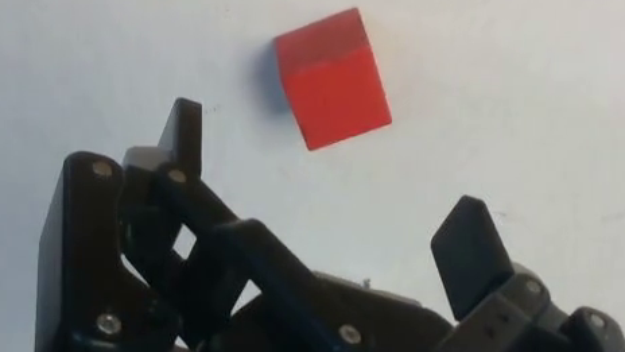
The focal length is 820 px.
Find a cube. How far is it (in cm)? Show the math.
Location: (330, 77)
Edge pixels: (311, 23), (351, 137)
Size in pixels = √((351 − 311)² + (137 − 23)²) = 121 px
Physical size ≈ 6.8 cm
Depth = focal length × physical size ÷ size in pixels = 820 × 6.8 ÷ 121 = 46.1 cm
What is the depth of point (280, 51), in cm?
45.5
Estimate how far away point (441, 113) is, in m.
0.503
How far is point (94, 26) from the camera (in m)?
0.465
